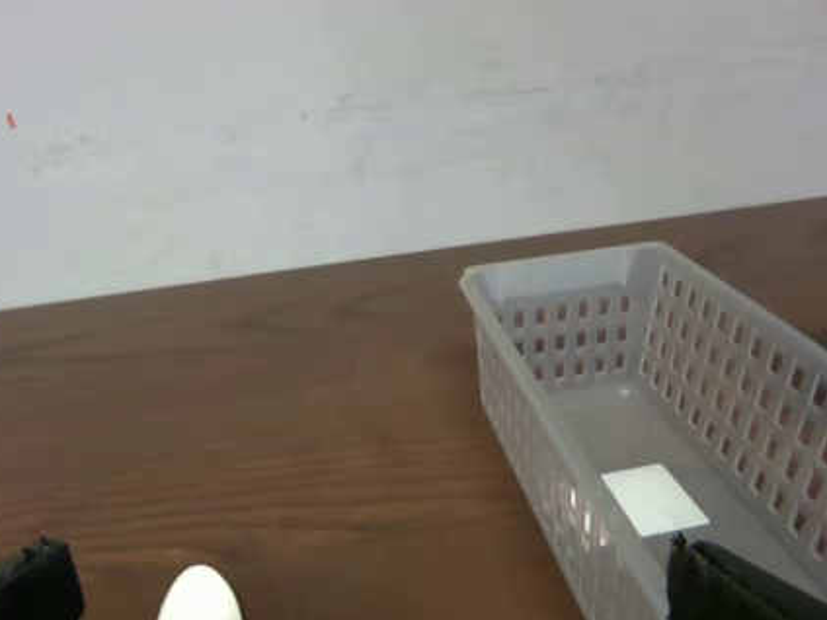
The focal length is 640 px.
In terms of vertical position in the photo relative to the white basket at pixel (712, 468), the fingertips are further down.
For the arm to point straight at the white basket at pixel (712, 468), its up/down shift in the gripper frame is 0.135 m down.
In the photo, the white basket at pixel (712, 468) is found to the right of the gripper.
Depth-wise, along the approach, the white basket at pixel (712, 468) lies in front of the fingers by 0.207 m.
